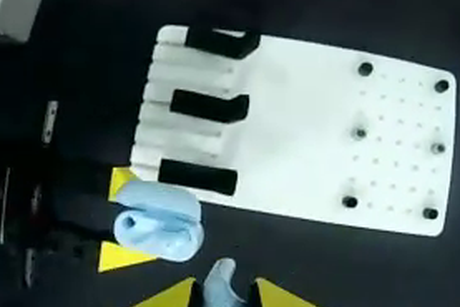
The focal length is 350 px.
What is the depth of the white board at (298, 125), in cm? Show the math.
Actual span ≈ 15.7 cm
Opposite edges: (283, 214), (312, 43)
Span in pixels = √((312 − 283)² + (214 − 43)²) = 173 px
Distance from the camera = focal length × actual span ÷ span in pixels = 350 × 15.7 ÷ 173 = 31.8 cm
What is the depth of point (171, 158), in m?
0.311
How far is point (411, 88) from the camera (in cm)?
29.8
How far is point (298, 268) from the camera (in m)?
0.299
